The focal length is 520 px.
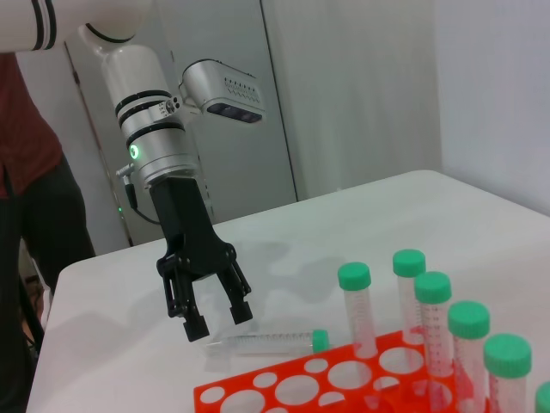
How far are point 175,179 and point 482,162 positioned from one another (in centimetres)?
48.7

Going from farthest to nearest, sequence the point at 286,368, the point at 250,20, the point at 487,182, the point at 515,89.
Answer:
1. the point at 250,20
2. the point at 487,182
3. the point at 515,89
4. the point at 286,368

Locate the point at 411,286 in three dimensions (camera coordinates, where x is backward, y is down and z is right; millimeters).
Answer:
(-359, 53, 90)

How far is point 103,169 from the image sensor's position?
2.026 m

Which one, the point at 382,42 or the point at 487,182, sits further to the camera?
the point at 382,42

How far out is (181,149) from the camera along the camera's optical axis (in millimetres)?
478

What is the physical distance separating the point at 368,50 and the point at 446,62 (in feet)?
1.923

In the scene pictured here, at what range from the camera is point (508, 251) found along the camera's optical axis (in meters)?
0.587

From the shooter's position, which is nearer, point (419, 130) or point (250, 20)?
point (419, 130)

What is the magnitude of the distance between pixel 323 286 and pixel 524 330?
8.05 inches

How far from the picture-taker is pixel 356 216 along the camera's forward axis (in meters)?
0.745

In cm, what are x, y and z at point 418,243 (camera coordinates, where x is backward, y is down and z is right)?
(-63.5, 4.3, 16.8)

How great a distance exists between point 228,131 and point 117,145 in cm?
42.9

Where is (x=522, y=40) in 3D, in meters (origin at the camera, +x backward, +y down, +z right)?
(-0.628, -0.201, 0.289)

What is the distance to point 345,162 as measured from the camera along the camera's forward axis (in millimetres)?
1668

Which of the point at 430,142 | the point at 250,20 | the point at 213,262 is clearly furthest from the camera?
the point at 250,20

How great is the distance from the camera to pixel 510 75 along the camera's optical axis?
662 millimetres

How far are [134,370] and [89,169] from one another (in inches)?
65.69

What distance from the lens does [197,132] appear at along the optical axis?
205.6 cm

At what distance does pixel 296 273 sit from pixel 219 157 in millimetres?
1549

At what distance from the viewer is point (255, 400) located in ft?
1.334

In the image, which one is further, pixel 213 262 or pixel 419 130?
pixel 419 130

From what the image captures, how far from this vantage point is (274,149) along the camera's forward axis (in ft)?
7.087
